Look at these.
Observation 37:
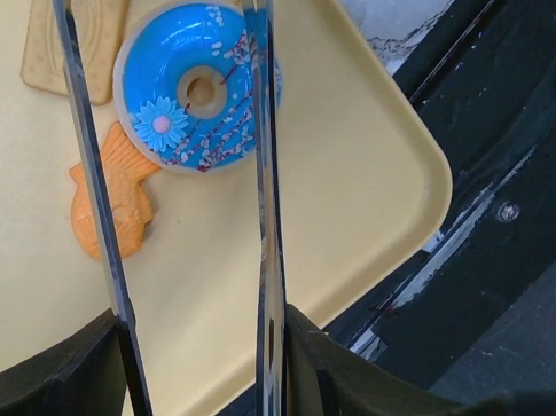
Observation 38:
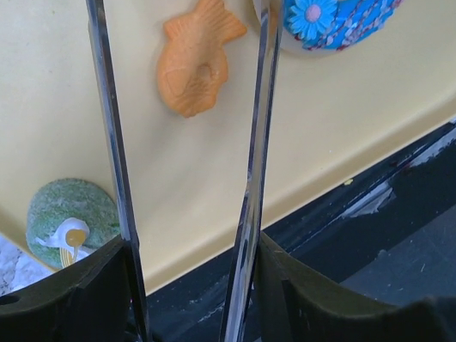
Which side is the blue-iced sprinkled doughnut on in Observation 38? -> Right
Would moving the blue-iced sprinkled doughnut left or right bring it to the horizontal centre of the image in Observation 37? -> Right
